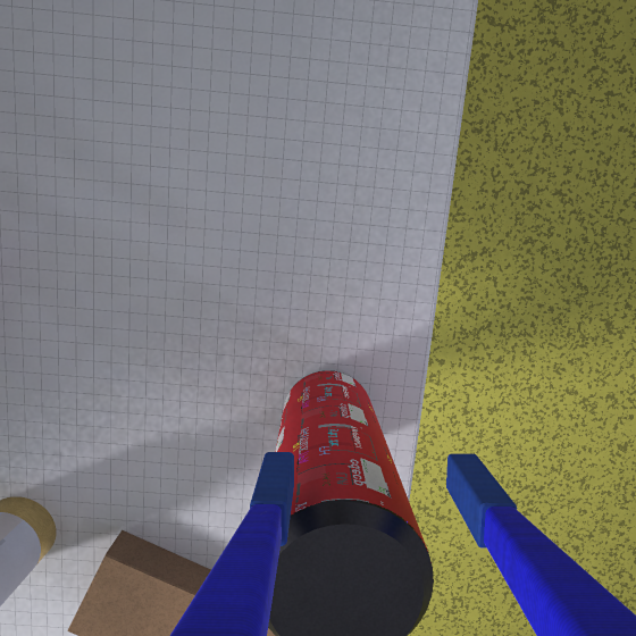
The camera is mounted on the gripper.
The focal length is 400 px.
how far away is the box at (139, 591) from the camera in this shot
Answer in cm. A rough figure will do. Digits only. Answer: 24
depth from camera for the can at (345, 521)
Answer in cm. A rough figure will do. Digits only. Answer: 11
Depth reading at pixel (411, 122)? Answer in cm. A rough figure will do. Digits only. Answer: 22
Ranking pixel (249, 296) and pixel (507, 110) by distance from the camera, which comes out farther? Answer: pixel (507, 110)
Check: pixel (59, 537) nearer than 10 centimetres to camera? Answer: Nope.
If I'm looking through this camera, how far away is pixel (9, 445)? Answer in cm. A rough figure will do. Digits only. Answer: 25
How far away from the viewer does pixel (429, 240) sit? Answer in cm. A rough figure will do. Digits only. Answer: 23
